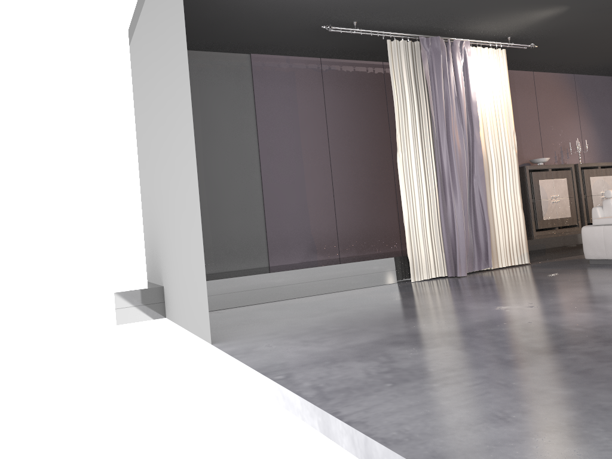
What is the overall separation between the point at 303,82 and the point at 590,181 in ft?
16.7

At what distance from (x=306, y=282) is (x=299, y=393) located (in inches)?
133

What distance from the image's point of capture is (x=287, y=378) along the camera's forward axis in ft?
8.38

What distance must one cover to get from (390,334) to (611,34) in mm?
6258

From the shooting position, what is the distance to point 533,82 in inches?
348

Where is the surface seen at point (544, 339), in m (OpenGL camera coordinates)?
(1.28, -0.73, -2.85)

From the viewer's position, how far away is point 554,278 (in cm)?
529

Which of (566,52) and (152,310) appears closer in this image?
(152,310)

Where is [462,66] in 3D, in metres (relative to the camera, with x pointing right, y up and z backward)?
(1.92, 1.69, -6.51)

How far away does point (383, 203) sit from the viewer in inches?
290

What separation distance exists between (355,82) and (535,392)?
584 centimetres

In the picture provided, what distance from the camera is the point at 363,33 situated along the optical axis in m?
6.06

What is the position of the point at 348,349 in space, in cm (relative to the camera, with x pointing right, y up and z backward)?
(24, -84, -302)

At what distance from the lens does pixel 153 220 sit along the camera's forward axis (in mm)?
5339

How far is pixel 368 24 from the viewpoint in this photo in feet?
20.0

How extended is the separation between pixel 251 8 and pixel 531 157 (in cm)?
549

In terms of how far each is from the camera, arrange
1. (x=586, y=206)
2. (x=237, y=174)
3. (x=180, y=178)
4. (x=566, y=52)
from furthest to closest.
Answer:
(x=586, y=206) → (x=566, y=52) → (x=237, y=174) → (x=180, y=178)

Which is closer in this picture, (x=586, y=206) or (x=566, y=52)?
(x=566, y=52)

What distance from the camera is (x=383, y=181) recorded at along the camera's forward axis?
24.3ft

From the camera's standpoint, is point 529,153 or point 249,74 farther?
point 529,153

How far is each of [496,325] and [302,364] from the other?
1.33 meters

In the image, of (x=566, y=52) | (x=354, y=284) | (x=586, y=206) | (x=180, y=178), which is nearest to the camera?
(x=180, y=178)

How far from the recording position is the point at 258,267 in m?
6.53
